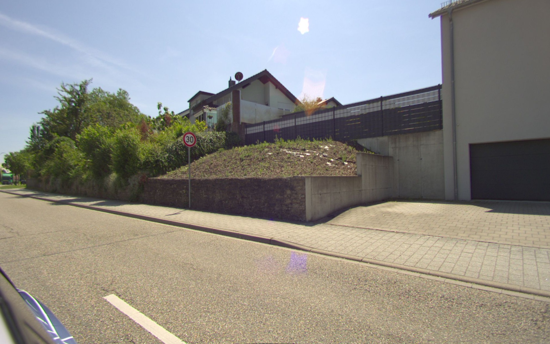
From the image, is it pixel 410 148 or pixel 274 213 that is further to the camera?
pixel 410 148

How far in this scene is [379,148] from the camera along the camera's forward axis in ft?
43.5

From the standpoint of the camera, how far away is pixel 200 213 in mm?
10111

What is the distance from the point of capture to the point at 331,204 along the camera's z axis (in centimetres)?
847

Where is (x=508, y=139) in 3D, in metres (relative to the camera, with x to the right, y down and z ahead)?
(8.40, -1.09, 10.11)

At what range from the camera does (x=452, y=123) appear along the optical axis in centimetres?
1122

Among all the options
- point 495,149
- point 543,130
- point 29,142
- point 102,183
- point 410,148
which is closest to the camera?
point 543,130

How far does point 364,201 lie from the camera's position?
33.8 ft

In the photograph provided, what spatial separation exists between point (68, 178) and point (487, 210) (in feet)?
85.9

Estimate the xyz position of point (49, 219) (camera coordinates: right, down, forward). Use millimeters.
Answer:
(-7992, 1694, 10319)

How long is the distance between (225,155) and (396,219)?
1005cm

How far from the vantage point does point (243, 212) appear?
9498 millimetres

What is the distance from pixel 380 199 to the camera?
37.7ft

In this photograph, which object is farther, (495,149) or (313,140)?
(313,140)

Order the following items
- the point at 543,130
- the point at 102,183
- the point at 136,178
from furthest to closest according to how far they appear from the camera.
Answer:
1. the point at 102,183
2. the point at 136,178
3. the point at 543,130

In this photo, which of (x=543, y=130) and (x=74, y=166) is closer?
(x=543, y=130)

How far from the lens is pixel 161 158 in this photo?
15132mm

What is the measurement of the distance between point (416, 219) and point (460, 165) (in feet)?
18.1

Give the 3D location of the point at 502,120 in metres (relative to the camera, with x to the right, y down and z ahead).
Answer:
(8.28, -1.74, 10.23)

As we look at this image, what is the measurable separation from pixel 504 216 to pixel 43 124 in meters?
44.6

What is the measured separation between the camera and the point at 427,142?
470 inches

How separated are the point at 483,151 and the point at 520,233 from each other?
6.42 m

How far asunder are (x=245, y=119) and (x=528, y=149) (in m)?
14.7
